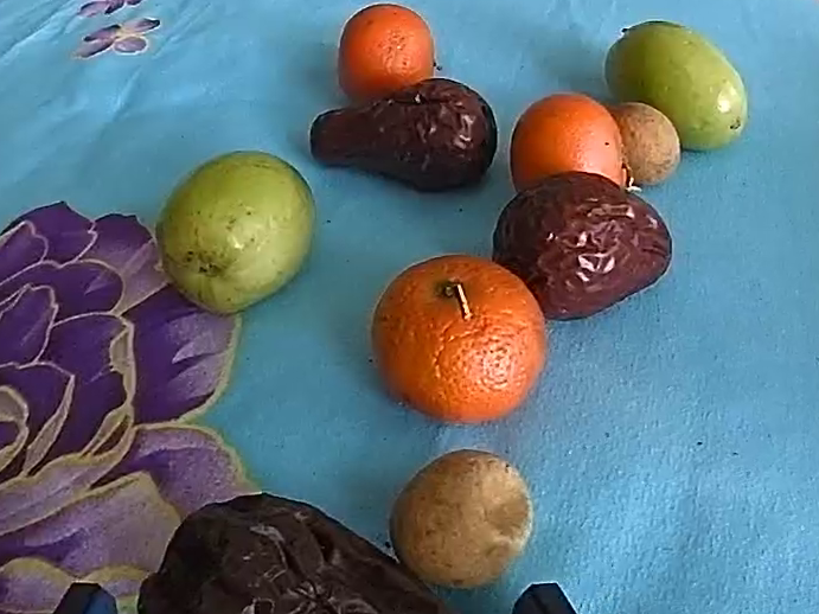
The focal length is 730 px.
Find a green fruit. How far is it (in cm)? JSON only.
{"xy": [236, 231], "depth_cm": 16.5}
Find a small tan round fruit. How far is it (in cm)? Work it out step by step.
Location: (461, 519)
Edges: (411, 478), (514, 560)
Apparent size = √((514 - 411)² + (560 - 478)²) = 132 px
Physical size ≈ 2.3 cm
Depth = focal length × physical size / apparent size = 730 × 2.3 / 132 = 12.7 cm
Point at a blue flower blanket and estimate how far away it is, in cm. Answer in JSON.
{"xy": [728, 496], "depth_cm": 12.8}
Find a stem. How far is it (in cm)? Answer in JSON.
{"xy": [460, 298], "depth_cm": 13.8}
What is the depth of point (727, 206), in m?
0.182
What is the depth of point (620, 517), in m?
0.131
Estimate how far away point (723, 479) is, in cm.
13.1
